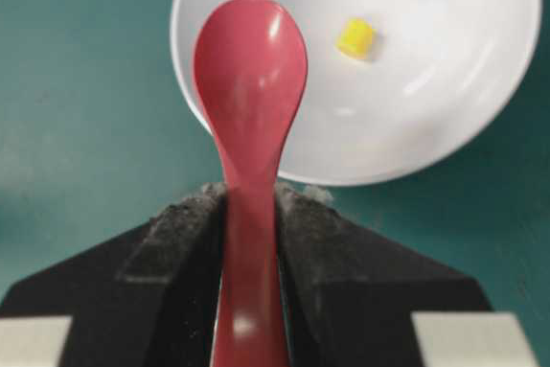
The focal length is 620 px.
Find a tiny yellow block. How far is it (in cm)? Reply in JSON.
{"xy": [356, 38], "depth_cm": 29.9}
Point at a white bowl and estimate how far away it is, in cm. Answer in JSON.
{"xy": [457, 128], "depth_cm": 24.9}
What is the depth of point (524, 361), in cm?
7.0
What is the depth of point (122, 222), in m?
0.332
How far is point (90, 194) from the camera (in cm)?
34.0
